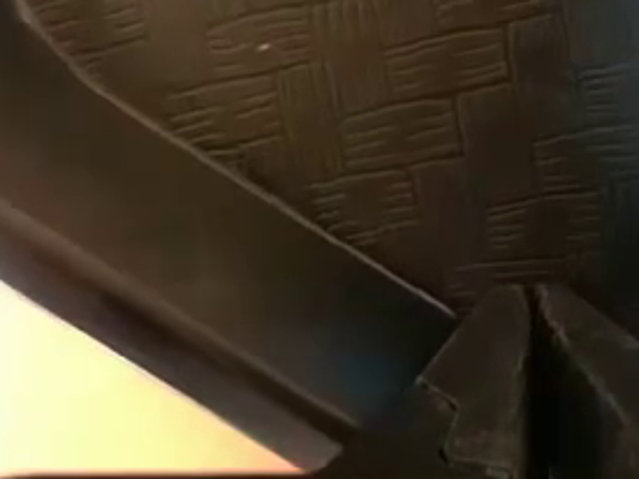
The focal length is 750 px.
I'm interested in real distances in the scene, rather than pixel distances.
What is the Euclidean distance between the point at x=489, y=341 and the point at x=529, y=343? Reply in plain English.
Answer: The distance is about 0.2 in.
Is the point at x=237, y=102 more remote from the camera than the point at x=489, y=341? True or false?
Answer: true
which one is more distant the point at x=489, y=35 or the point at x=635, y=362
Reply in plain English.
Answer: It's the point at x=489, y=35.
